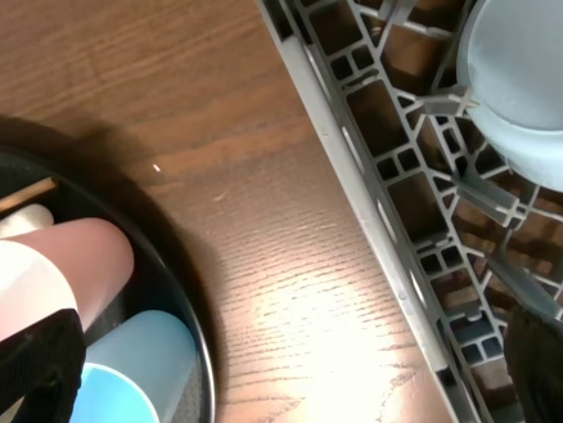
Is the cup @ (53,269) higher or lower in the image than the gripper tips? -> higher
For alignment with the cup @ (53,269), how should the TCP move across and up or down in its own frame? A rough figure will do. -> 5 inches to the left, 2 inches down
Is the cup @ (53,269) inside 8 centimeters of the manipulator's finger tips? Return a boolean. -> false
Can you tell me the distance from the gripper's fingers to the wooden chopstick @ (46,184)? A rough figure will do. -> 10 inches
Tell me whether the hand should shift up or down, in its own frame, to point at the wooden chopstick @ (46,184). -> down
